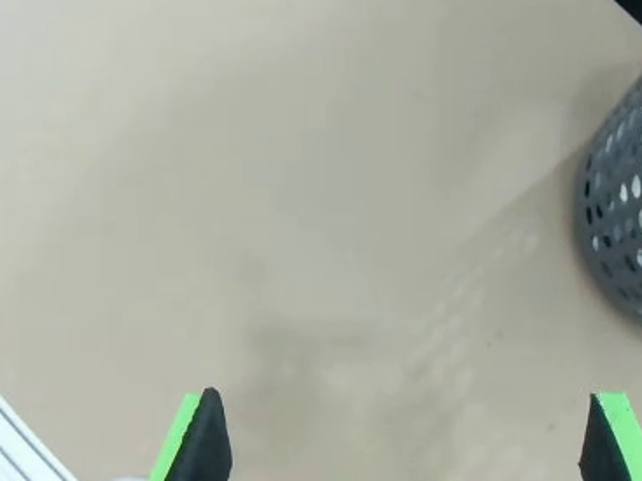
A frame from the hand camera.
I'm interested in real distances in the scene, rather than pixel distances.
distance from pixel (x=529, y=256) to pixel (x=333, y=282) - 5.9 in.
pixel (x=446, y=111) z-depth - 18.8 in.
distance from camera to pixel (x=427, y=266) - 17.9 in.
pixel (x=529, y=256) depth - 18.1 in.
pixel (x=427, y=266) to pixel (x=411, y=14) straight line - 8.2 in.
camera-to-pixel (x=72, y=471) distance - 16.4 in.
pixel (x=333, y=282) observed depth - 17.7 in.
